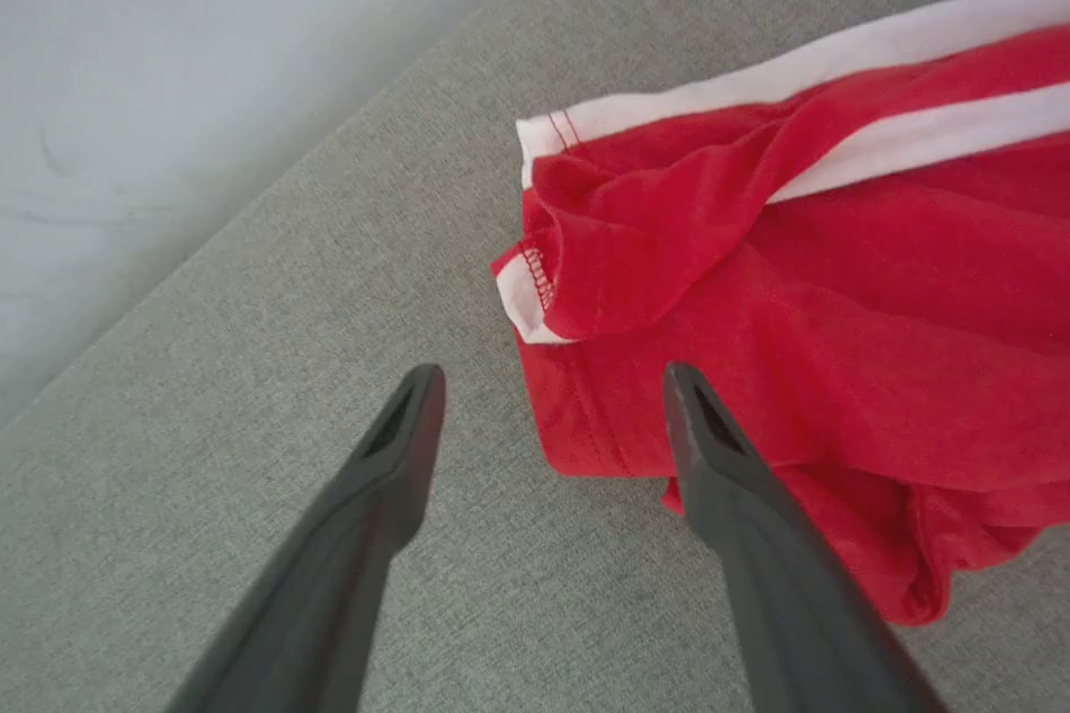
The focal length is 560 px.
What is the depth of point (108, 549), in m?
0.205
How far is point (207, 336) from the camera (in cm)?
21.6
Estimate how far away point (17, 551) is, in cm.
21.5
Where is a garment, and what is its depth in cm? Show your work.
Pixel: (927, 303)
Edge pixels: (865, 24), (1014, 557)
Size in pixels = sqrt((1014 - 865)^2 + (557 - 24)^2) = 553 px
Real size: about 15.8 cm
Depth = focal length * real size / size in pixels = 560 * 15.8 / 553 = 16.0 cm
